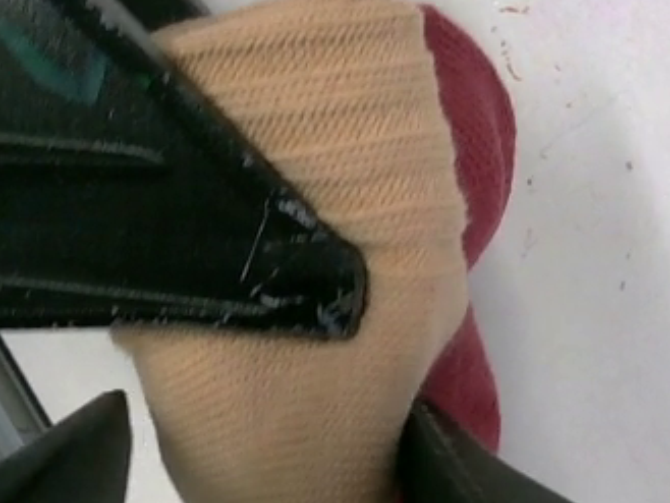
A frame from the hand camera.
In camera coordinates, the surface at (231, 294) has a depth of 11.4 cm.
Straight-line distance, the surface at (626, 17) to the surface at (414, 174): 17.8 cm.
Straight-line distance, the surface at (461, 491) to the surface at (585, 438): 20.6 cm.
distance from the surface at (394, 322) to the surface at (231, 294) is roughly 2.4 cm
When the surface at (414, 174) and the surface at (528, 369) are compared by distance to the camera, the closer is the surface at (414, 174).
